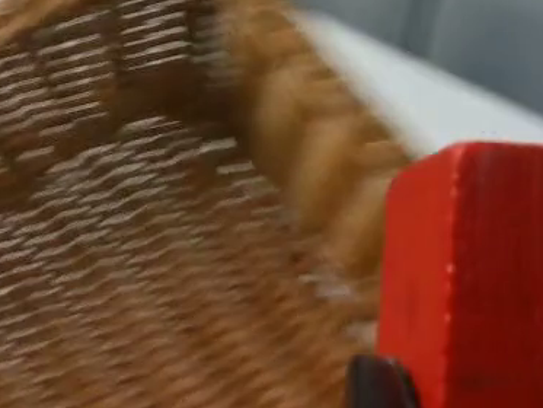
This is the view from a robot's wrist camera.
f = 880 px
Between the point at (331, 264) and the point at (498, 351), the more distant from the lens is the point at (331, 264).
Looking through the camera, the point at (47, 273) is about 36 centimeters away.
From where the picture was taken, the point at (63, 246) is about 36 centimeters away.
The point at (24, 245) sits 36 centimeters from the camera.
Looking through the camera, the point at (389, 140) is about 32 centimeters away.
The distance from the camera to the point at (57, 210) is 37 centimeters.
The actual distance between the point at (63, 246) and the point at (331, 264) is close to 11 centimeters.
